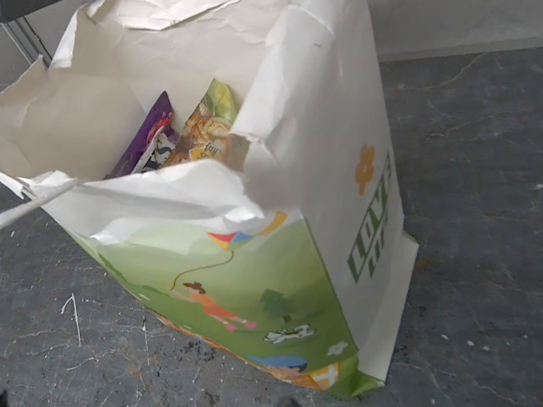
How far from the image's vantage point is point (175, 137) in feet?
1.053

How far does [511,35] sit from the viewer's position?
502mm

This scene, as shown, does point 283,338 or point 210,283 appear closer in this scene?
point 210,283

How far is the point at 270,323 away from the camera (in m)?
0.219

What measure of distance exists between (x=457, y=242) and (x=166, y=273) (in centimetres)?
25.0

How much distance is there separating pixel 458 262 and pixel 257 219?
0.790 feet

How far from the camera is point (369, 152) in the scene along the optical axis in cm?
22.8

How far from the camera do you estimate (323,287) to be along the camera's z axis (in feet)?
0.690

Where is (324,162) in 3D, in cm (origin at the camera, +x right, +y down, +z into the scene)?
(1.9, -1.6, 17.9)

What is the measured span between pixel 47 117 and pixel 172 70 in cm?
10.7

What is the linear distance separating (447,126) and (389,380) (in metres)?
0.231

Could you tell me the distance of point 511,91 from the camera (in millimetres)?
442

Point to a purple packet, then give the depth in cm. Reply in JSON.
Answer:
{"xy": [150, 139], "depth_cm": 29.9}

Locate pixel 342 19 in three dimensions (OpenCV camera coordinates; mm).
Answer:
(26, -69, 173)

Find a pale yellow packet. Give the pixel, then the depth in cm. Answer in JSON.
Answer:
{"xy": [210, 126], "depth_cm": 30.1}

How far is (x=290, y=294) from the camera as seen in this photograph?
20.3 centimetres

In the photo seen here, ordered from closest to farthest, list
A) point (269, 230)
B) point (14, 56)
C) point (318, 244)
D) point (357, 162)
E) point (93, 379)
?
point (269, 230)
point (318, 244)
point (357, 162)
point (93, 379)
point (14, 56)

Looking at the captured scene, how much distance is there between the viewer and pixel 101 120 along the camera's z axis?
0.271m

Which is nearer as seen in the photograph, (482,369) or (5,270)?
(482,369)
